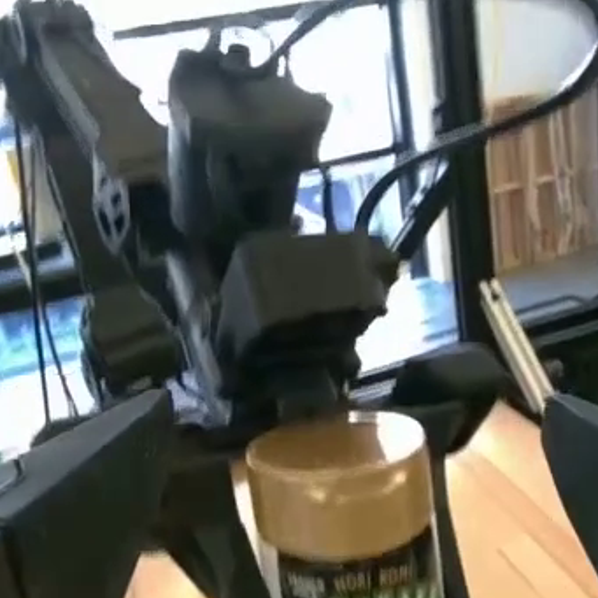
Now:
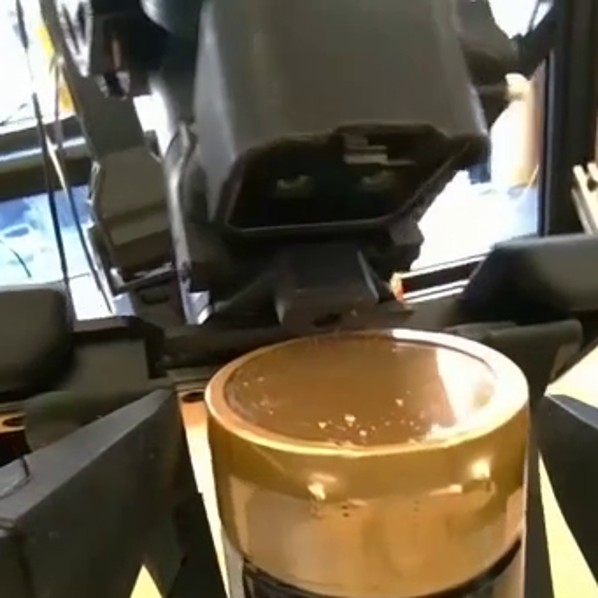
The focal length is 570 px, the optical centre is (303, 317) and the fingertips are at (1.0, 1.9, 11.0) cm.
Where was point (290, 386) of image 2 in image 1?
[293, 447]
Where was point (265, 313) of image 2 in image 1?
[266, 411]
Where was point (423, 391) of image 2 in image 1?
[368, 443]
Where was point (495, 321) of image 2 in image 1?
[411, 404]
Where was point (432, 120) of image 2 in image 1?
[357, 303]
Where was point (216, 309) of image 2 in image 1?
[237, 411]
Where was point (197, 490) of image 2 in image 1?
[241, 523]
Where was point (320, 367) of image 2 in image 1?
[308, 436]
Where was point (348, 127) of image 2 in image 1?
[316, 312]
